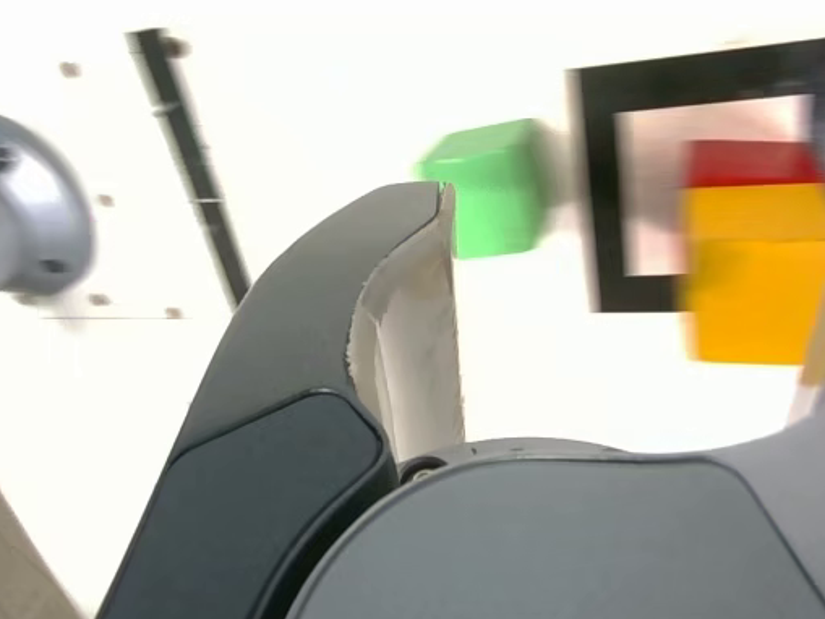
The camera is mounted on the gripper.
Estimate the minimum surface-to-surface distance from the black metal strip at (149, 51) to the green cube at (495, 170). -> 12.5 centimeters
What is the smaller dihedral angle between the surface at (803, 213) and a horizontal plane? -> 88 degrees
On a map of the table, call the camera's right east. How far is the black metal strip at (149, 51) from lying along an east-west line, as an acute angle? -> 77 degrees
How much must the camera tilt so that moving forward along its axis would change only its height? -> 37 degrees
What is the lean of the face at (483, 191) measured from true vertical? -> 89 degrees
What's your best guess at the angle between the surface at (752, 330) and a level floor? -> 1 degree
